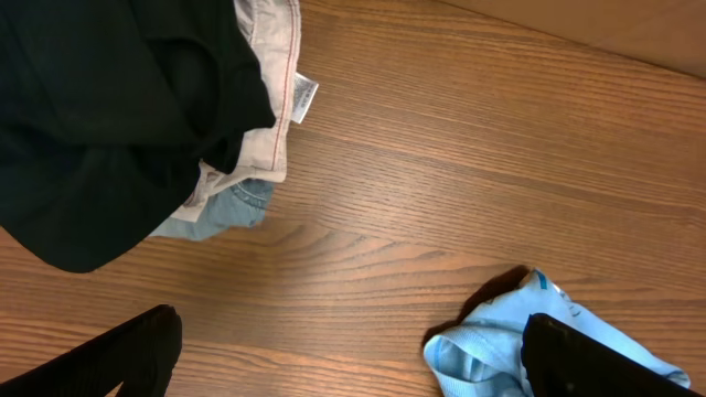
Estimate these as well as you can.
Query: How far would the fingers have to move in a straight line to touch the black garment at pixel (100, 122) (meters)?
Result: 0.176 m.
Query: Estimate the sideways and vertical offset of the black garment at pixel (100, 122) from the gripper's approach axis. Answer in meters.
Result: Left: 0.132 m, then up: 0.026 m.
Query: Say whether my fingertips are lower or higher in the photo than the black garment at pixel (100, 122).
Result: Lower.
